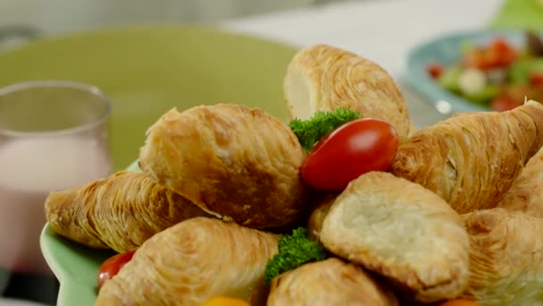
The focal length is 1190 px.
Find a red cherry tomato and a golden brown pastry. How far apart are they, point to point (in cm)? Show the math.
Red cherry tomato: pixel (350, 154), depth ≈ 51.6 cm
Golden brown pastry: pixel (229, 163), depth ≈ 51.1 cm
Gap in the image plane ≈ 5.3 cm
Depth gap = 51.6 − 51.1 = 0.5 cm
Distance = √(gap in the image plane² + depth gap²) = √(5.3² + 0.5²) = 5.3 cm
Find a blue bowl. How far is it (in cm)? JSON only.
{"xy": [448, 57], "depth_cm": 119.3}
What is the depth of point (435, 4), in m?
1.36
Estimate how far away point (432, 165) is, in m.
0.53
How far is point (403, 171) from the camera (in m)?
0.52
